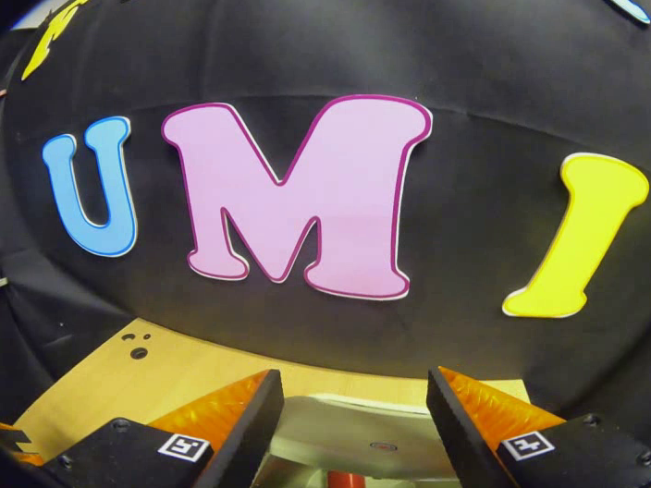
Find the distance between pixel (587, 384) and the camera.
431 millimetres.
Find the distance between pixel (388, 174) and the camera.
319 millimetres.
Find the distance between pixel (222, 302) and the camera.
517 millimetres.
